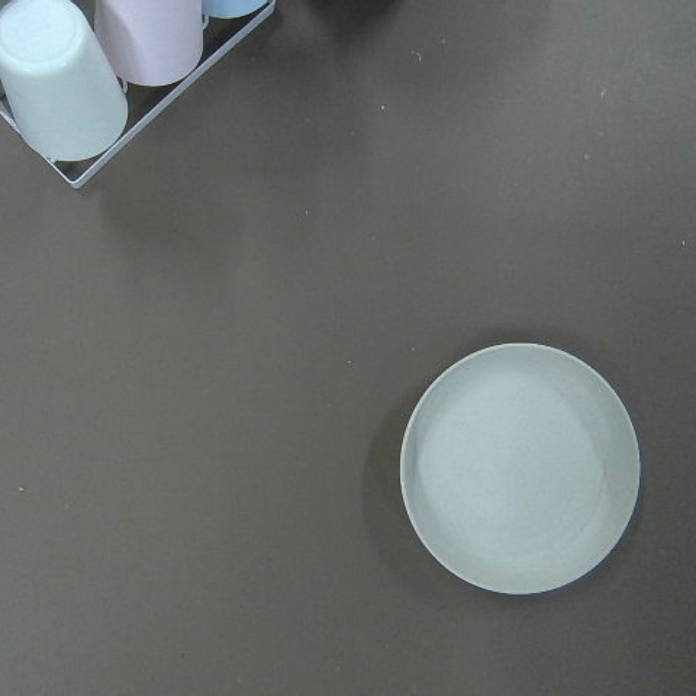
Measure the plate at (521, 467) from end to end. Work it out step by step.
Physical size ~ 20.2 cm
Edges: (520, 344), (520, 595)
Size in pixels = 595 - 344 = 251 px
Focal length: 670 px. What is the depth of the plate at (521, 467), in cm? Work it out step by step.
Depth = focal length * physical size / size in pixels = 670 * 20.2 / 251 = 53.9 cm
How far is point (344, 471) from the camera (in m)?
0.547
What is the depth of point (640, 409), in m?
0.573
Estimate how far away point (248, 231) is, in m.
0.547
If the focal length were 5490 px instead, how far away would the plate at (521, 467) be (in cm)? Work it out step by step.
Depth = focal length * physical size / size in pixels = 5490 * 20.2 / 251 = 441.8 cm
